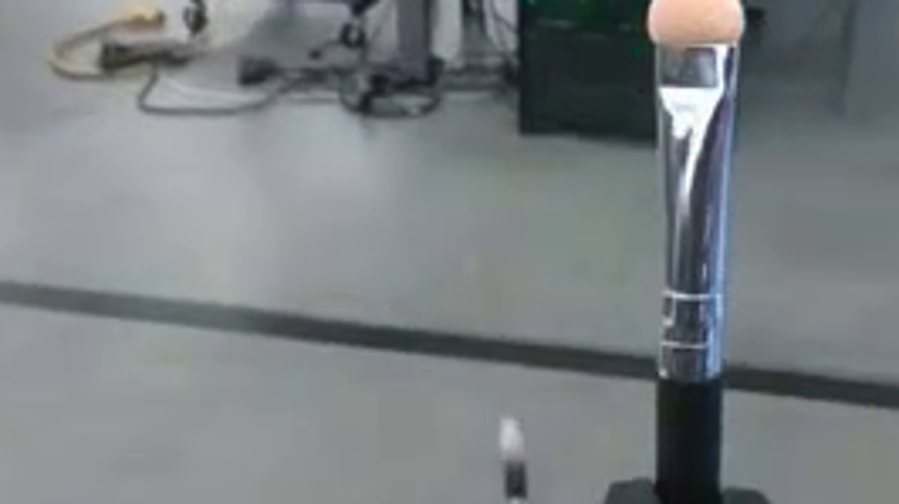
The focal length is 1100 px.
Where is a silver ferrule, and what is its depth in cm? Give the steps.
Position in the image: (694, 72)
Edges: (696, 49), (696, 380)
Apparent size = 380 - 49 = 331 px
Real size: about 2.9 cm
Distance from the camera = focal length * real size / apparent size = 1100 * 2.9 / 331 = 9.6 cm
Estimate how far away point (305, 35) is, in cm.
314.7
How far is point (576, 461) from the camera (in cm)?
164.6
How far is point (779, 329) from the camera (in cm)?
193.7
